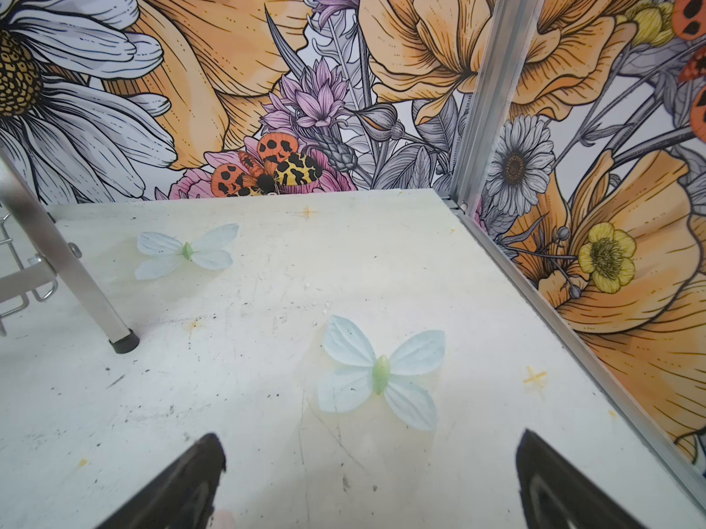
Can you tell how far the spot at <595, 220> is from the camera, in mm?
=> roughly 296 millimeters
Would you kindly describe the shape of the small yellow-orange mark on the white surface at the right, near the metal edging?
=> It is shaped roughly like a cross or plus sign.
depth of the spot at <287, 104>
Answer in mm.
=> roughly 392 millimeters
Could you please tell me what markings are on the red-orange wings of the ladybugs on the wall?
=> Black spots
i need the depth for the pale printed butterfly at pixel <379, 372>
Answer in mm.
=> roughly 225 millimeters
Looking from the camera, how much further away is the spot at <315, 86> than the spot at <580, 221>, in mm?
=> roughly 75 millimeters
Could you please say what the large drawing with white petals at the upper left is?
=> A daisy-like flower
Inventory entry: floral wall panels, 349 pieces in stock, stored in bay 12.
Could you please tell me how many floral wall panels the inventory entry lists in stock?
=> 349 pieces
